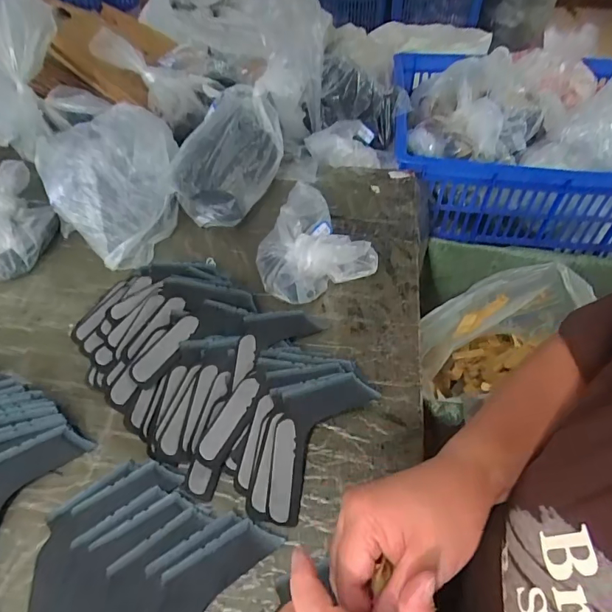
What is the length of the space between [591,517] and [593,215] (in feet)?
2.206

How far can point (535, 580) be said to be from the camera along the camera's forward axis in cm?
23.6

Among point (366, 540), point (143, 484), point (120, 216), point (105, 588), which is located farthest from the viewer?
point (120, 216)

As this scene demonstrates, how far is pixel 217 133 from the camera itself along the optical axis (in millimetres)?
607

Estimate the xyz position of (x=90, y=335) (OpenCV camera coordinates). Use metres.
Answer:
(-0.237, 0.032, 0.484)

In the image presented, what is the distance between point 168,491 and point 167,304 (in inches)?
7.29

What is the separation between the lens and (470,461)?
29.0 cm

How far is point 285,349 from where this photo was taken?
0.468 metres

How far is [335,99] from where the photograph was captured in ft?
2.512

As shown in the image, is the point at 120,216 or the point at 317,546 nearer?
the point at 317,546

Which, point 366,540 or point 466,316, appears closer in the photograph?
point 366,540

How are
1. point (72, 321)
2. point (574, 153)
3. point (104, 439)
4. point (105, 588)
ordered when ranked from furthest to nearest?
point (574, 153), point (72, 321), point (104, 439), point (105, 588)

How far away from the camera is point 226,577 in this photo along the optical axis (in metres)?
0.341

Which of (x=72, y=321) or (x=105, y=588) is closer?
(x=105, y=588)

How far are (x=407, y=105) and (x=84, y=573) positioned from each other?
823 millimetres

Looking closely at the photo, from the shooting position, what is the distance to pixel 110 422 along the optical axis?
17.15 inches

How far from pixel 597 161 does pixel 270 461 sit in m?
0.698

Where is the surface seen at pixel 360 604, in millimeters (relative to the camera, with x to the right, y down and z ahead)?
(31, 171, 252)

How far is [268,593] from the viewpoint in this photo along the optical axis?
1.097 feet

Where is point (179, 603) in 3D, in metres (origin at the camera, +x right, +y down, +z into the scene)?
(-0.095, 0.223, 0.330)

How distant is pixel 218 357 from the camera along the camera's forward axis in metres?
0.445

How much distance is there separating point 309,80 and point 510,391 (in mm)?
557

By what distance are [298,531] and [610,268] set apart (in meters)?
0.659
